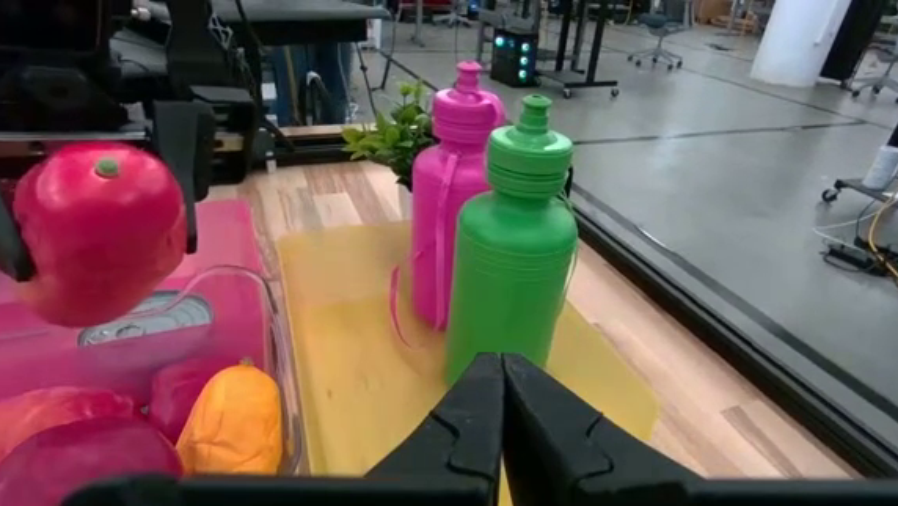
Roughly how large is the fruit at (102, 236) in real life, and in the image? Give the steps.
Physical span ~ 6.9 cm
Endpoints: (88, 143), (115, 317)
Span in pixels = sqrt((115 - 88)**2 + (317 - 143)**2) = 176 px
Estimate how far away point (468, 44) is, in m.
5.742
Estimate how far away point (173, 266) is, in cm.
21.2
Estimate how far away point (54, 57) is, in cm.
23.1
